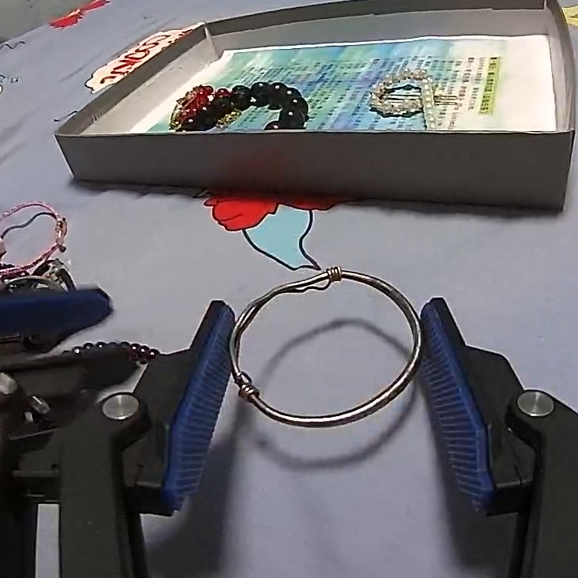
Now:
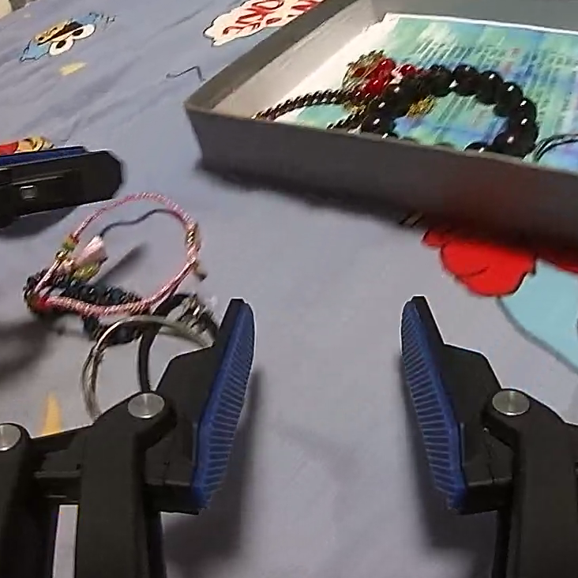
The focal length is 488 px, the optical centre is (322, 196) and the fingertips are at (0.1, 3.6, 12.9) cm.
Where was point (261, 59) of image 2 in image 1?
[116, 97]
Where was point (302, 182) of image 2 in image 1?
[136, 181]
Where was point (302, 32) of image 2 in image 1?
[150, 73]
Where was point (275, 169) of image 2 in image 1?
[119, 174]
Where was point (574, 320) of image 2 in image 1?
[298, 237]
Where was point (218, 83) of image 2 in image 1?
[81, 116]
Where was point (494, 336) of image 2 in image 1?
[237, 255]
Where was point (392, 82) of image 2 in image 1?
[204, 104]
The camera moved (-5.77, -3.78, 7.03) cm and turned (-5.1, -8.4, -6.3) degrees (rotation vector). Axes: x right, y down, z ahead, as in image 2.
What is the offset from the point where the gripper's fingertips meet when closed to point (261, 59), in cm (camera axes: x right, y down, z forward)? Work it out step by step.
Match in image 1: (116, 97)
Lens distortion: too large to triangulate
Depth ≈ 27.2 cm
Right of the camera ≈ -3.5 cm
Down from the camera ≈ -7.9 cm
Offset = (right, down, depth) - fingertips = (-3.5, -7.9, 27.2) - (0.1, 3.6, 12.9) = (-3.6, -11.5, 14.3) cm
Would closing now pinch that exact spot? no
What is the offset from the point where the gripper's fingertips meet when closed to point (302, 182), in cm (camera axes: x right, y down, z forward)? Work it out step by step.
Match in image 1: (136, 181)
Lens distortion: too large to triangulate
Depth ≈ 20.8 cm
Right of the camera = (x - centre x) · depth / focal length = (302 - 322) · 20.8 / 488 = -0.9 cm
Down from the camera = (y - centre y) · depth / focal length = (182 - 196) · 20.8 / 488 = -0.6 cm
Offset = (right, down, depth) - fingertips = (-0.9, -0.6, 20.8) - (0.1, 3.6, 12.9) = (-1.0, -4.2, 7.9) cm
Would closing now pinch that exact spot? no
